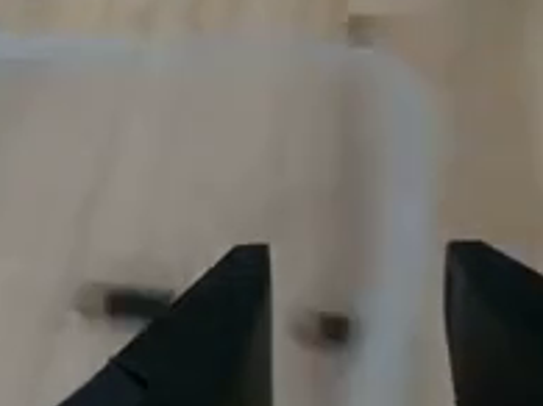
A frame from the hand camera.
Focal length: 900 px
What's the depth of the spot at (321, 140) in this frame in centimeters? ~42.9 cm
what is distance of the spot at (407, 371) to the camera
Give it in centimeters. ~36.2 cm
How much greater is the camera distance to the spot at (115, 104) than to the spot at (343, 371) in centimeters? ~10.6 cm
